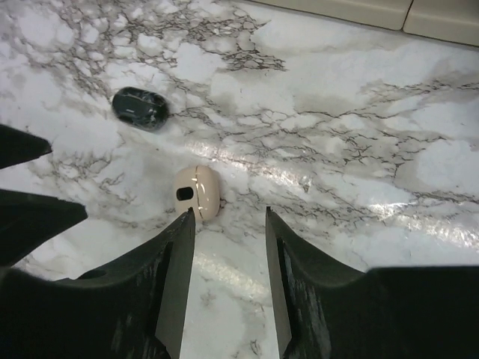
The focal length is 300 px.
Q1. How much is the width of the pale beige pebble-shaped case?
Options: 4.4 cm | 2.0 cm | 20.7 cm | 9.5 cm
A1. 4.4 cm

